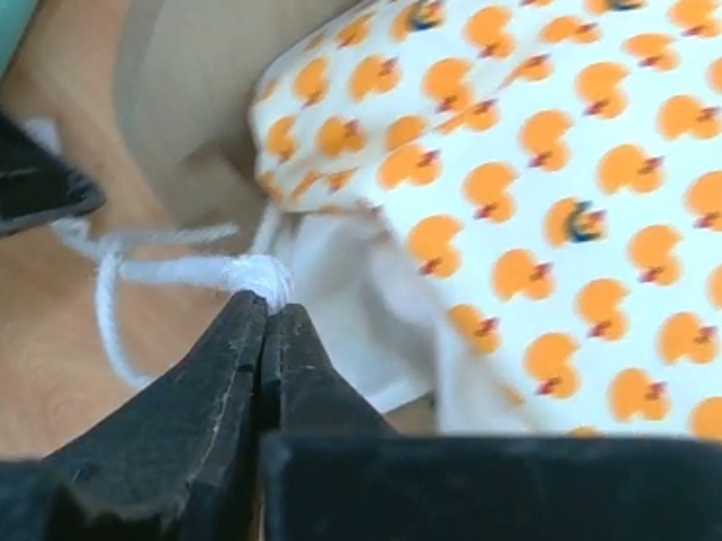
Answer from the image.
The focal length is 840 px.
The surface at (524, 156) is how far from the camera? Close to 233 mm.
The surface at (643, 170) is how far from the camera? Close to 235 mm.
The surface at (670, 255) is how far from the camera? Close to 235 mm.
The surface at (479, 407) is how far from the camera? Close to 237 mm.
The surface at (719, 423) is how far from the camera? Close to 232 mm.
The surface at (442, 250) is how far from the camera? Close to 226 mm.
